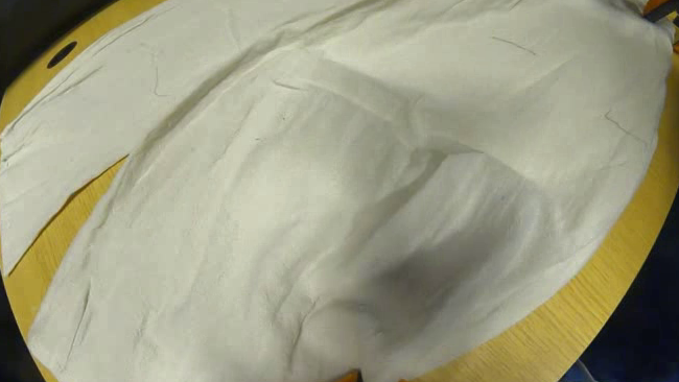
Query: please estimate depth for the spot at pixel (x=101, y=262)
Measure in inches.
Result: 5.5 in
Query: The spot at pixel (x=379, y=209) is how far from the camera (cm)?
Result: 13.5 cm
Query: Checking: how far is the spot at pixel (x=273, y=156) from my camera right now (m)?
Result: 0.152 m
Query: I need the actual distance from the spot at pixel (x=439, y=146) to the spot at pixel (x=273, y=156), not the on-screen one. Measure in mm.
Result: 75 mm
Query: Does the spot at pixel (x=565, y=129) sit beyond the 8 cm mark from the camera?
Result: yes
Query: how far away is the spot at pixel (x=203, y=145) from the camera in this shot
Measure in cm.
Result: 16.1 cm
